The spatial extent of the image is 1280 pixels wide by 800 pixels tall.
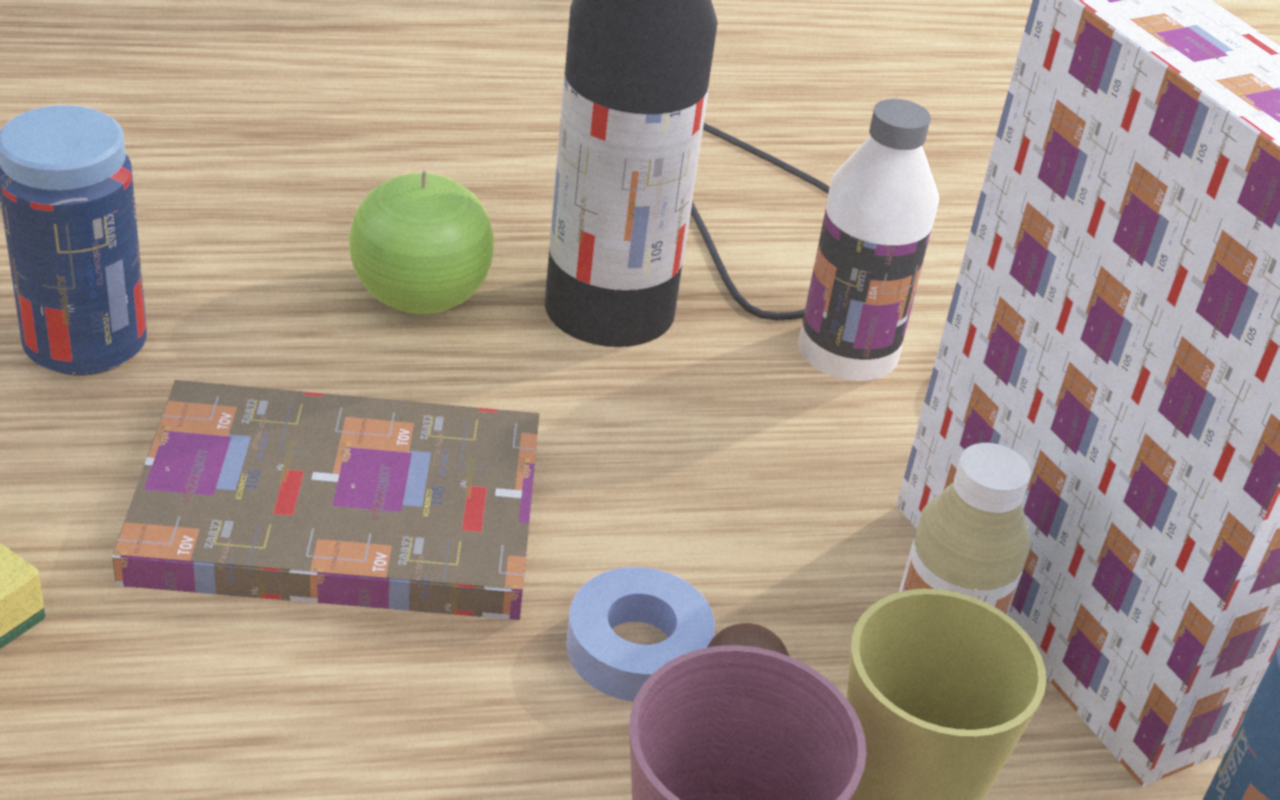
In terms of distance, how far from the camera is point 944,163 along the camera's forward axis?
1177 millimetres

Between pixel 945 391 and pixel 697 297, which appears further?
pixel 697 297

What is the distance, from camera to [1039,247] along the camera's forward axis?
0.754m

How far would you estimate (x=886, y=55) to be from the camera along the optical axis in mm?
1288

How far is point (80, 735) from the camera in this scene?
737 mm

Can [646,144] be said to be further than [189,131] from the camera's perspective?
No

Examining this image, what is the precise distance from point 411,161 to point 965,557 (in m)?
0.508

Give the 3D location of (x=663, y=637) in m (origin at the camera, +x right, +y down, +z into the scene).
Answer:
(0.011, 0.111, 0.816)

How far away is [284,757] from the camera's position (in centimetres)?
74.0

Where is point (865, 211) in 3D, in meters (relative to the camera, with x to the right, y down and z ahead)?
(0.118, -0.099, 0.915)

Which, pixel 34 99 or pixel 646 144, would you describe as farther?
pixel 34 99

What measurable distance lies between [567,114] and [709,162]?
0.812 ft

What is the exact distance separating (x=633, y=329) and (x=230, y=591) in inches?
11.13

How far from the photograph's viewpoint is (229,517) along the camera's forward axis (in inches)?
32.23

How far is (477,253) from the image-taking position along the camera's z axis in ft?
3.134

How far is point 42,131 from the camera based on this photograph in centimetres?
85.3

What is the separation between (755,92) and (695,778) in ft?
2.095
